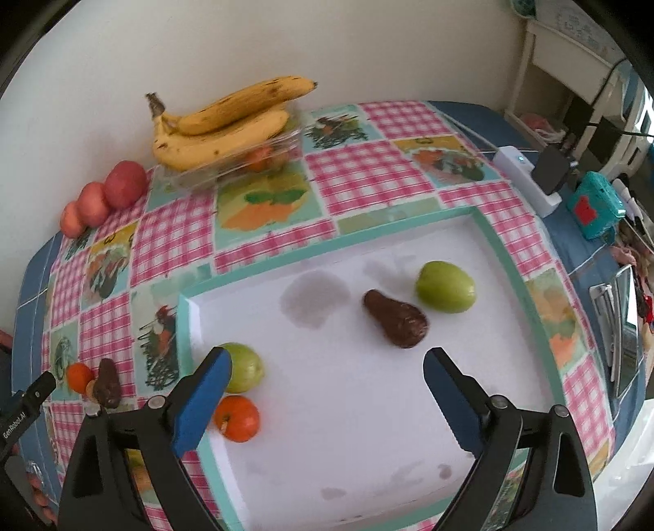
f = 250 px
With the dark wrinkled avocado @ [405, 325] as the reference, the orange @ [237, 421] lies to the left in the picture.
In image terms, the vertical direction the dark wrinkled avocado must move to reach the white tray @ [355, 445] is down.
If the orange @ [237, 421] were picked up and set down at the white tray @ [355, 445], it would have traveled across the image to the right.
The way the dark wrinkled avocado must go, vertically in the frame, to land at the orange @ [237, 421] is down.
